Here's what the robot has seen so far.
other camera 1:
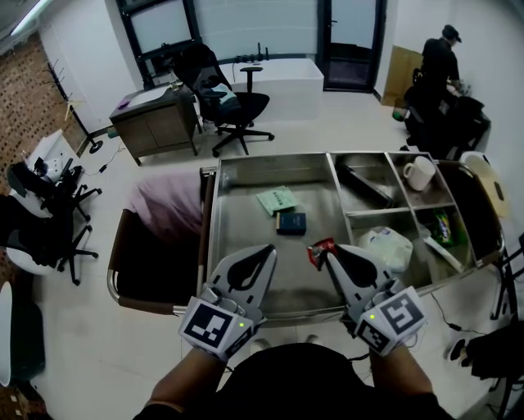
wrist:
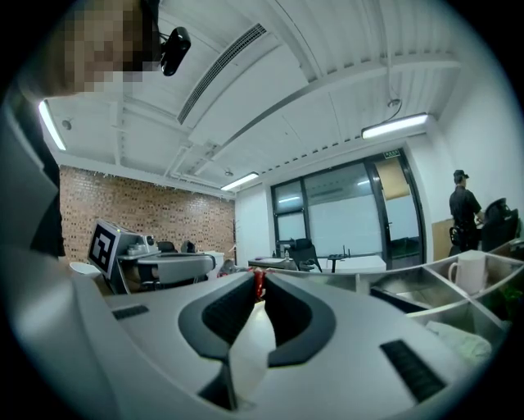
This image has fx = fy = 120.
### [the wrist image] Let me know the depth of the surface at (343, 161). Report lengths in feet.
Looks like 8.3 feet.

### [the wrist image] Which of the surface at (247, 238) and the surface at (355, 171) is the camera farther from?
The surface at (247, 238) is further away.

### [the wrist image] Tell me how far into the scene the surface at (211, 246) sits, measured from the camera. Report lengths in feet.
The surface at (211, 246) sits about 11.4 feet away.

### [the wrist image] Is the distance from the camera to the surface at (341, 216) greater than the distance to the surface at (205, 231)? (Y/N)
N

